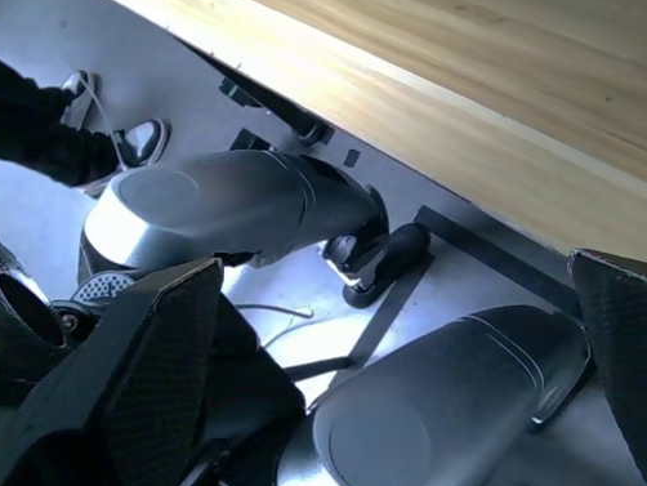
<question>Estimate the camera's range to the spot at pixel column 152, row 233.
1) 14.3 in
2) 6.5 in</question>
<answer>1)</answer>
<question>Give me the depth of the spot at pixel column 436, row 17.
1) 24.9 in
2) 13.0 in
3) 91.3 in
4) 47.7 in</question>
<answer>2)</answer>
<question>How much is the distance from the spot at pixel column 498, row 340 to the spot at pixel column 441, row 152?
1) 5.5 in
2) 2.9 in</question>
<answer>1)</answer>
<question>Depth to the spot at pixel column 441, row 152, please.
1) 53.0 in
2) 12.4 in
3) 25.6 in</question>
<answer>2)</answer>
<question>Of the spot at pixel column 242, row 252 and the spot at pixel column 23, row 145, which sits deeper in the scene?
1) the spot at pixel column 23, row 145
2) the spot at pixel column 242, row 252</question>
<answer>1)</answer>
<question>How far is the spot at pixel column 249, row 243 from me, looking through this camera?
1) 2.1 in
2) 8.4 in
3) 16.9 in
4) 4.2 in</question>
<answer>3)</answer>
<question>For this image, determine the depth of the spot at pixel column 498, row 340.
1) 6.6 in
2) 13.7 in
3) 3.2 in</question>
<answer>2)</answer>
